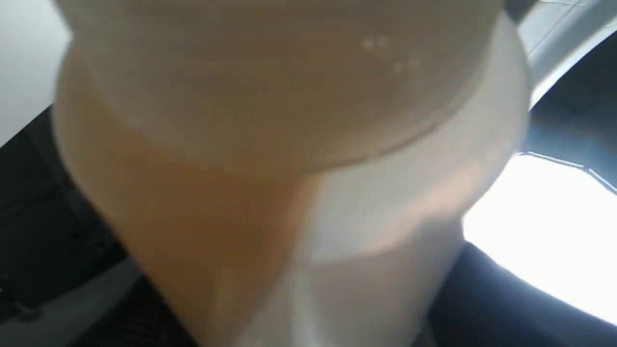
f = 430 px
- What distance separates the surface at (20, 25) from the camera?
- 12in from the camera.
- What distance separates the surface at (39, 64) from the camera?
- Roughly 14in from the viewpoint.
- Give the 3D distance separating the surface at (0, 75) and the surface at (19, 51).
- roughly 1in
- How far from the camera would you say the surface at (13, 124) is?
- The depth is 15in.
